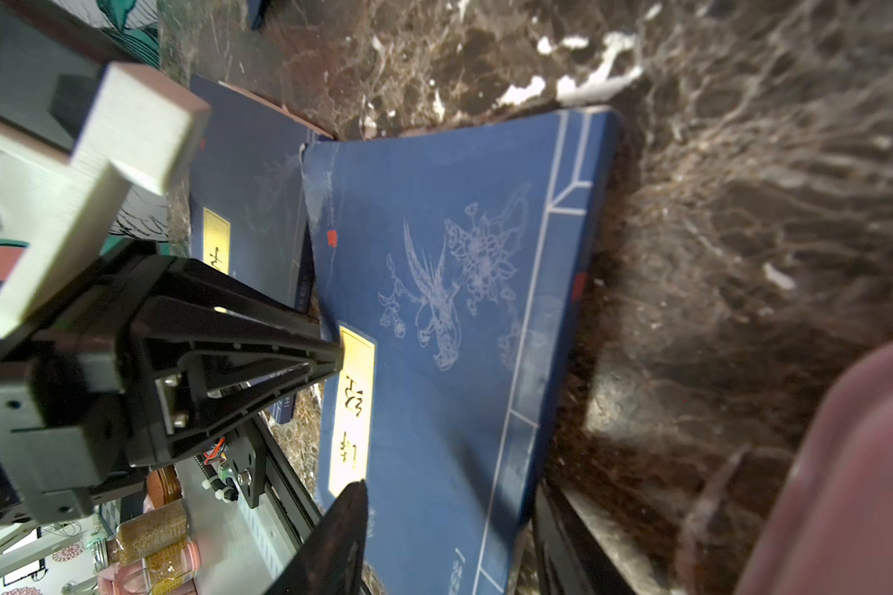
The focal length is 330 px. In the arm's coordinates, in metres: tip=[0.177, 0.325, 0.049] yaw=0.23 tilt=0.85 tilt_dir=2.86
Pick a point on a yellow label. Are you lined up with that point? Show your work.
Yellow label: at (354, 407)
Spot straight below the gripper: (485, 468)
Gap right in the picture ~ -0.078 m
Gap up in the picture ~ 0.000 m
Picture right, in the arm's axes = (cos(yaw), sin(yaw)) = (cos(0.23), sin(0.23)) = (0.974, 0.228)
Picture up, in the arm's axes = (-sin(yaw), cos(yaw)) = (-0.228, 0.974)
Move = gap right * picture right + gap up * picture up = -0.078 * (0.974, 0.228) + 0.000 * (-0.228, 0.974) = (-0.076, -0.018) m
Target = tip + move = (0.177, 0.325) + (-0.076, -0.018) = (0.101, 0.307) m
Length of the move = sqrt((-0.076)**2 + (-0.018)**2) = 0.078 m
Lined up (within 0.02 m)? 0.078 >= 0.02, so no
